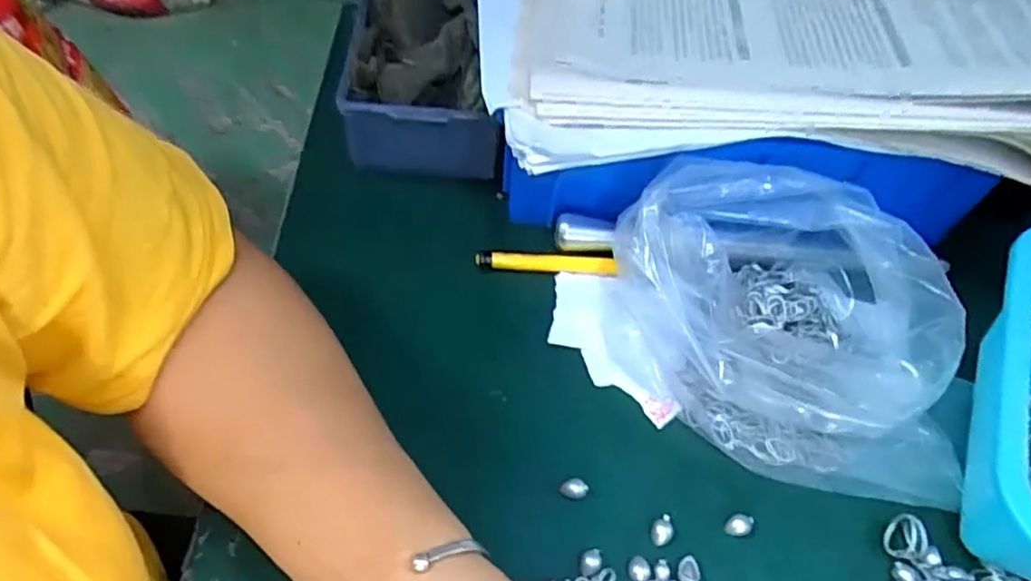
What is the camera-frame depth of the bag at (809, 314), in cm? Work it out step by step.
Opposite edges: (609, 317), (966, 317)
Physical span parallel to the image plane ≈ 17.8 cm
Span in the image = 966 - 609 = 357 px
Focal length ≈ 650 px
Distance from the camera = focal length × physical span / span in the image = 650 × 17.8 / 357 = 32.4 cm
